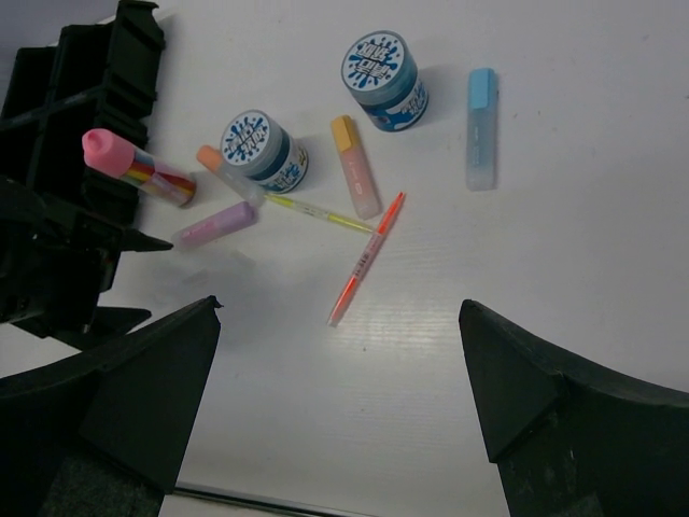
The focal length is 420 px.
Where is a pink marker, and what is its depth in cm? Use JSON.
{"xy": [111, 155], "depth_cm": 42.4}
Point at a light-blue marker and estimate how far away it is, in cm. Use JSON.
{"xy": [481, 129], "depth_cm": 37.3}
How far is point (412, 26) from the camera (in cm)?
44.8
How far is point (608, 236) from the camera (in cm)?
32.4
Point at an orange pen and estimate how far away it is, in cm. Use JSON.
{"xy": [381, 232], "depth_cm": 40.1}
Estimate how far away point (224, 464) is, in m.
0.418
